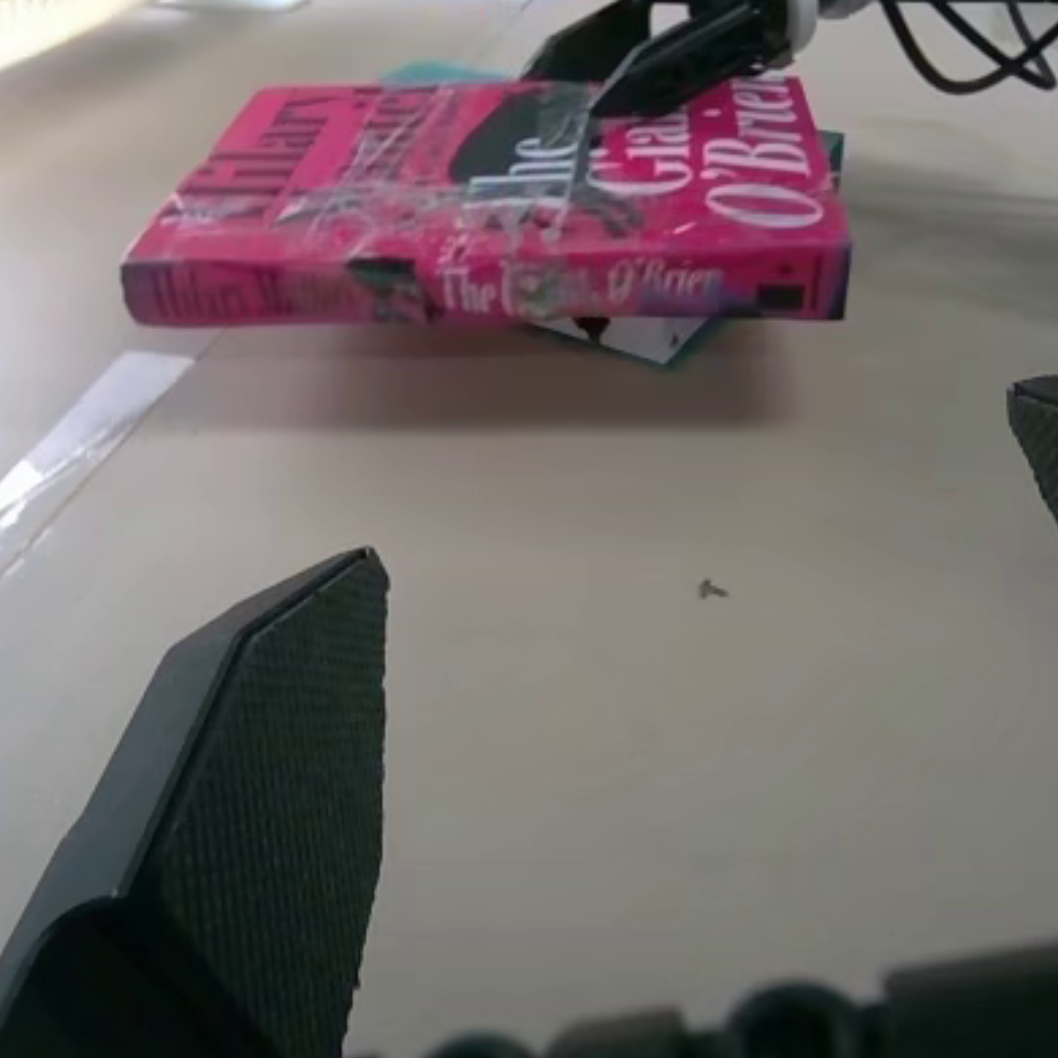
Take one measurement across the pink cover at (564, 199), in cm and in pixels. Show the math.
Real size ≈ 23.3 cm
Opposite edges: (166, 204), (833, 197)
Size in pixels = √((833 - 166)² + (204 - 197)²) = 667 px
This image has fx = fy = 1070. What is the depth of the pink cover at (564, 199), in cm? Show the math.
Depth = focal length × real size / size in pixels = 1070 × 23.3 / 667 = 37.4 cm
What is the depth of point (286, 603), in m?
0.089
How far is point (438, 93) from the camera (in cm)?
44.4
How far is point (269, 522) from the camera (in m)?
0.322
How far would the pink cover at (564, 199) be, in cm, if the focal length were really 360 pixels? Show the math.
Depth = focal length × real size / size in pixels = 360 × 23.3 / 667 = 12.6 cm
